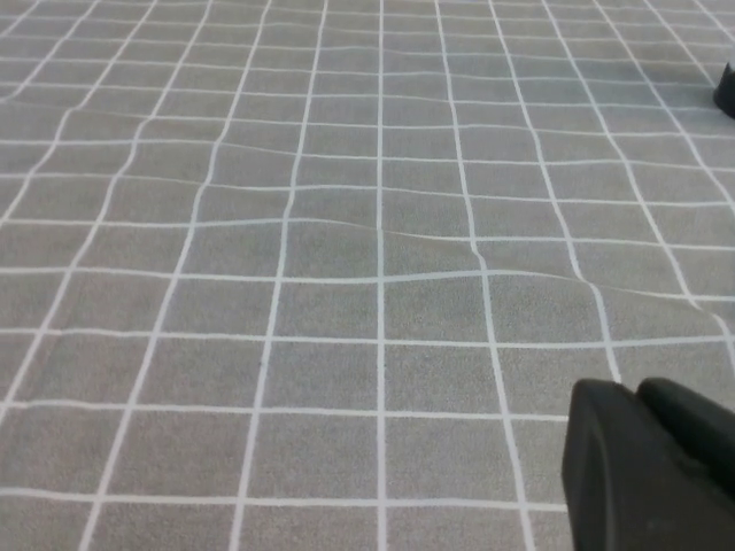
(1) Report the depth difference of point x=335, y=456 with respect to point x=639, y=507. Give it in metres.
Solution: 0.190 m
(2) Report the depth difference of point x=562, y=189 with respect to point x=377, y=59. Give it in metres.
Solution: -0.126 m
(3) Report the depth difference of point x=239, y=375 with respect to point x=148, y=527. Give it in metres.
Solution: 0.049 m
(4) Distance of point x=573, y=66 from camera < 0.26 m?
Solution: nope
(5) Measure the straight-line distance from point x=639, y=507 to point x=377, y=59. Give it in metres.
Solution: 0.489 m
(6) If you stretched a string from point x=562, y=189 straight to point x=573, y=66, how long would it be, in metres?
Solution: 0.172 m
